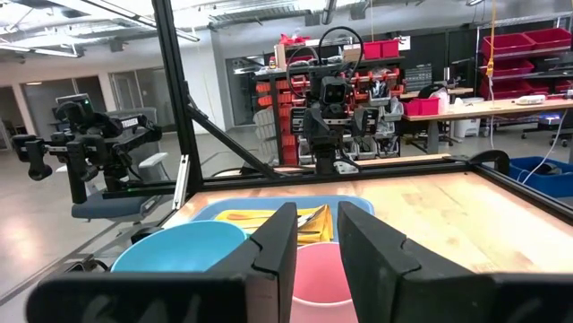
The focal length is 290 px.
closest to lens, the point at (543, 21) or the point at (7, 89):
point at (543, 21)
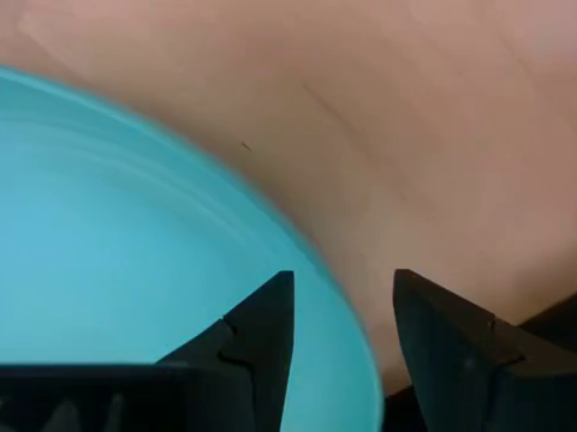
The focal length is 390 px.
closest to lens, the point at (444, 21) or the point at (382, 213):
point at (444, 21)
